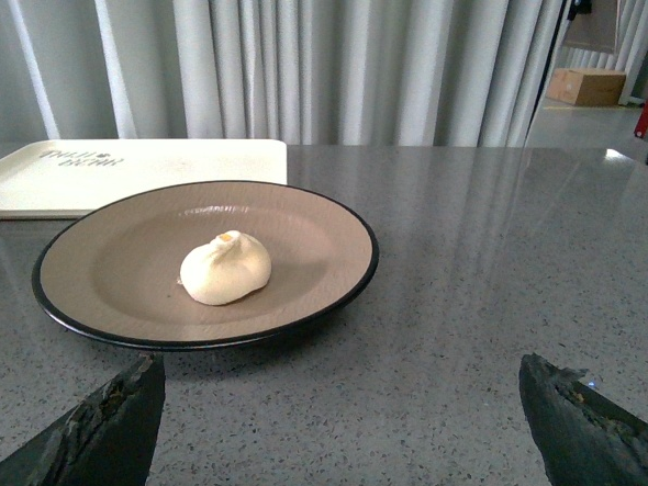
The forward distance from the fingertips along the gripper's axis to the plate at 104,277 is 17.9 cm.
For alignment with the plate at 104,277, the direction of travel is left.
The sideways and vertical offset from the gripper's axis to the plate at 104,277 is 14.0 cm to the left and 8.5 cm down.
